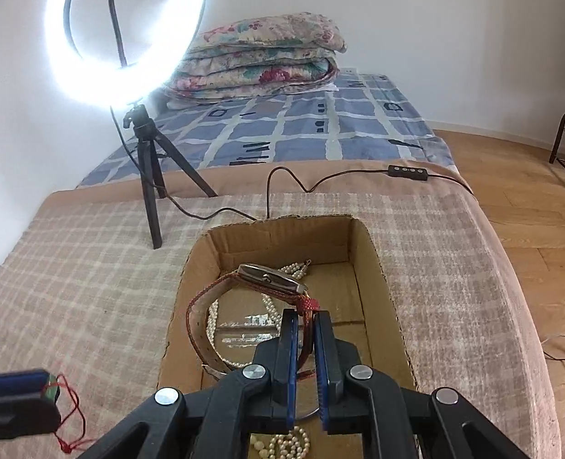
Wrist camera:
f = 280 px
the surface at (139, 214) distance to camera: 0.454m
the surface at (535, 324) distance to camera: 0.479m
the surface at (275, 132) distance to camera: 0.700m
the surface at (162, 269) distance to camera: 0.345m
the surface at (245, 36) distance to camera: 0.824m
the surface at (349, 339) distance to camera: 0.239m
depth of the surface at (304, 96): 0.934m
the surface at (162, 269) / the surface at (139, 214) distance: 0.164m
